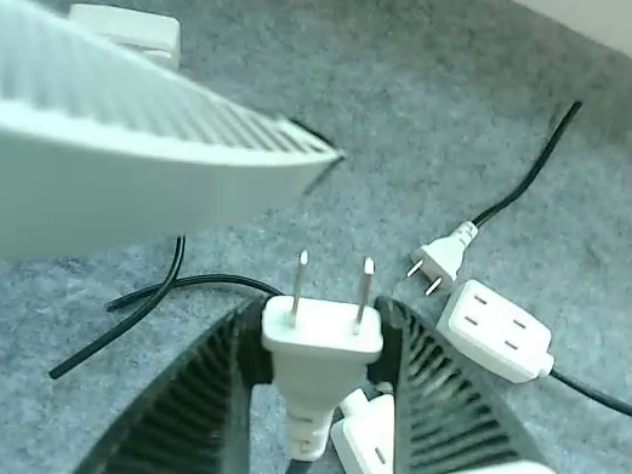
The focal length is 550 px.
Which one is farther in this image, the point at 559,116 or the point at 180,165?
the point at 559,116

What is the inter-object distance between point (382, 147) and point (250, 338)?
20.1cm

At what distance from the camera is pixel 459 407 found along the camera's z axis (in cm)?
9.2

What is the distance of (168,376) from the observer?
0.328 feet

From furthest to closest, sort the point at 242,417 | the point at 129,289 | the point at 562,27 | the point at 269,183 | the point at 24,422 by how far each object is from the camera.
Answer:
the point at 562,27 → the point at 129,289 → the point at 24,422 → the point at 242,417 → the point at 269,183

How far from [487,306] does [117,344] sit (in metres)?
0.159

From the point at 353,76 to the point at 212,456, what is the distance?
0.262 metres

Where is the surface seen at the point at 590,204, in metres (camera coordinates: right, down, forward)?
(0.163, -0.019, 0.316)

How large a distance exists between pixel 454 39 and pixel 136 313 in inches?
10.06

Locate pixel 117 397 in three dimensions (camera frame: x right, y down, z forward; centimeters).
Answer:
(-7.6, 6.1, 21.8)

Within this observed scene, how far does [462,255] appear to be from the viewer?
27.3cm

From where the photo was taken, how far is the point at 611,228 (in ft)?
1.025

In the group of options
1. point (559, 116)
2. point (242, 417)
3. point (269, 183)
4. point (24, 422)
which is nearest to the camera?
point (269, 183)

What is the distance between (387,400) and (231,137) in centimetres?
17.4

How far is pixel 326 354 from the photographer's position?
0.113m

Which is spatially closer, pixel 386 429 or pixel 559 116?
pixel 386 429

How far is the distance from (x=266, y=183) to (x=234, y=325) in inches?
1.96

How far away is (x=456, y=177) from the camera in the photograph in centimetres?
30.0

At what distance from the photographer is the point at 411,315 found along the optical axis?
0.396ft

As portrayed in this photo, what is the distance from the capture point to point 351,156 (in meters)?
0.289

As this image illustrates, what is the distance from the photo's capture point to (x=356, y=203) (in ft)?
0.911

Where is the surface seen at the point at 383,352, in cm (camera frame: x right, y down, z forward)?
(1.4, 2.4, 11.6)
